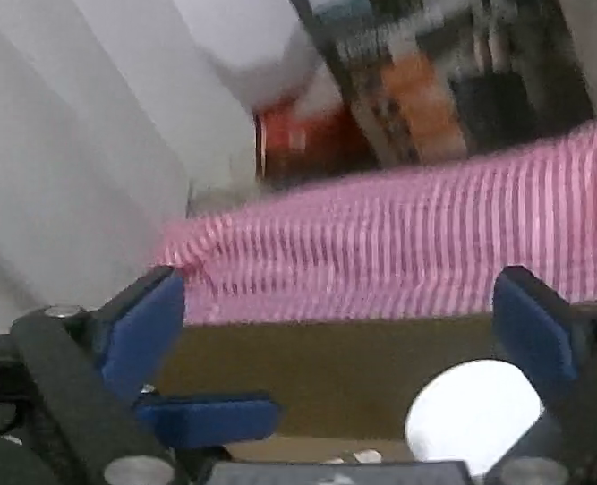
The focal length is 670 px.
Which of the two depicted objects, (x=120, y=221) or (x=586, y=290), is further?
(x=120, y=221)

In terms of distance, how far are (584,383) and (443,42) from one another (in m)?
1.12

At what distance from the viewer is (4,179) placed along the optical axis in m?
1.31

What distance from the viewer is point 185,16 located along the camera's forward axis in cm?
141.2

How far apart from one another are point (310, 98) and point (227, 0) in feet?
1.06

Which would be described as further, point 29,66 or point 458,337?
point 29,66

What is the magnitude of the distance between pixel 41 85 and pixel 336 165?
0.68 m

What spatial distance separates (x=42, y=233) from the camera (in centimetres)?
138.5

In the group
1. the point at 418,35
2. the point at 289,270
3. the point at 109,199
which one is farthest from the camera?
the point at 109,199

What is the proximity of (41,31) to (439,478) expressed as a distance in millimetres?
1520

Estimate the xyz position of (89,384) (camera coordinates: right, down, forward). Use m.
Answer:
(-0.026, 0.018, 0.079)

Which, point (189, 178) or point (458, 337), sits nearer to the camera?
point (458, 337)

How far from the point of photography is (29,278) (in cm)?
136.5

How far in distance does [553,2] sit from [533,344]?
105.5cm

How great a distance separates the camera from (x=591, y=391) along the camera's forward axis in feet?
0.24

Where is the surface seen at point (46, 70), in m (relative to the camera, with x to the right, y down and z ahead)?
(-0.567, -0.367, 1.386)

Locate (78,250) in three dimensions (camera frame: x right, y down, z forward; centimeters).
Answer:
(-49.4, 2.8, 145.5)

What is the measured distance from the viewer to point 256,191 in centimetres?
163.0

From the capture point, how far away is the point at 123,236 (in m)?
1.54

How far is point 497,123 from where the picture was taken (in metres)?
1.19

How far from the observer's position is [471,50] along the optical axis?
1.10m

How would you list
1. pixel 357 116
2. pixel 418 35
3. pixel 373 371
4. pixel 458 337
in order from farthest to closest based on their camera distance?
pixel 357 116, pixel 418 35, pixel 373 371, pixel 458 337

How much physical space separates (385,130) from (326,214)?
2.546ft
